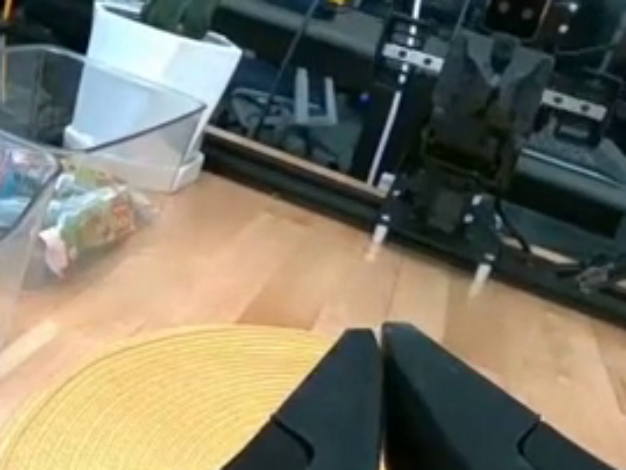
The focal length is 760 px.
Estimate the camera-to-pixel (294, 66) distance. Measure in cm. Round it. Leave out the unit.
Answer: 111
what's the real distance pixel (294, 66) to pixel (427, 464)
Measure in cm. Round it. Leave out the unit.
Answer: 107
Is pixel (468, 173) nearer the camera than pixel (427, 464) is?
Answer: No.
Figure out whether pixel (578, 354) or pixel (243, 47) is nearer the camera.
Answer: pixel (578, 354)
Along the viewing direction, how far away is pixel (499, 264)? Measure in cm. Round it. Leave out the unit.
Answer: 77
